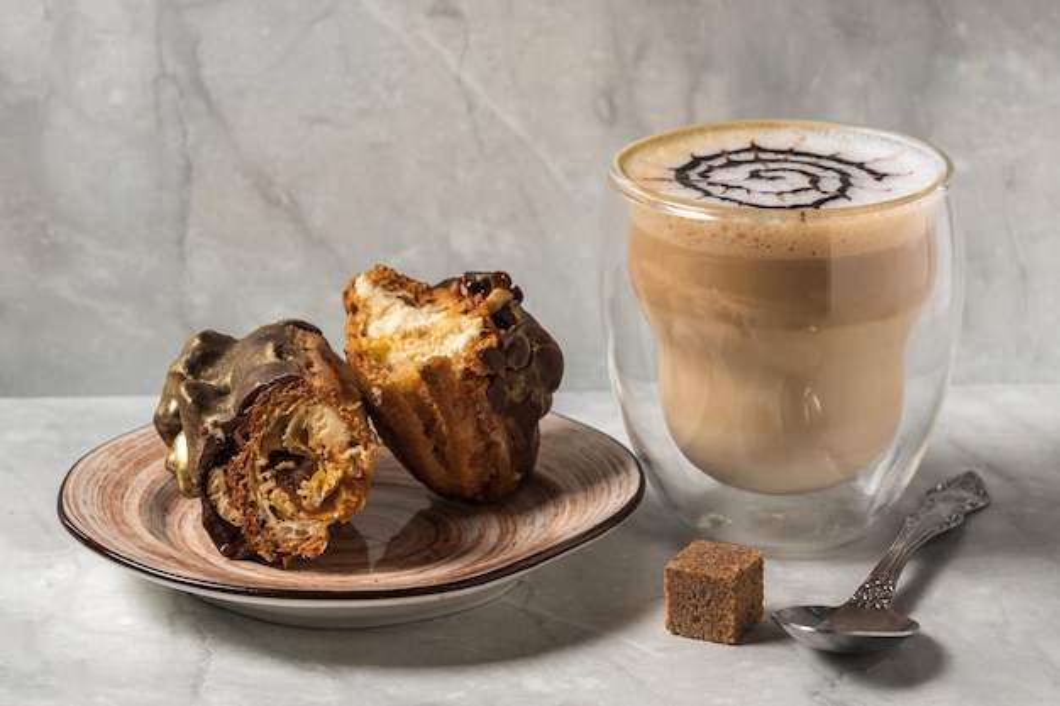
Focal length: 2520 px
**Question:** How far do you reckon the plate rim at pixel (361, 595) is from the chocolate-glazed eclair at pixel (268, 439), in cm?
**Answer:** About 5.4 centimetres.

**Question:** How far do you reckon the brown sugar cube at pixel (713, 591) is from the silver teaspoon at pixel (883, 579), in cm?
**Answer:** About 5.2 centimetres.

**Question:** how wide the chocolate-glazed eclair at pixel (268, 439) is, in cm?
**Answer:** Approximately 5.1 centimetres.

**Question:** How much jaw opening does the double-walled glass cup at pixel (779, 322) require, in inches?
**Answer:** roughly 3.7 inches

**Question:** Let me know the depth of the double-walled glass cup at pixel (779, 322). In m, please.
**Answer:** I'd say 0.645 metres.

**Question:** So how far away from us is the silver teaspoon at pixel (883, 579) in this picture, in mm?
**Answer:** Depth: 650 millimetres.

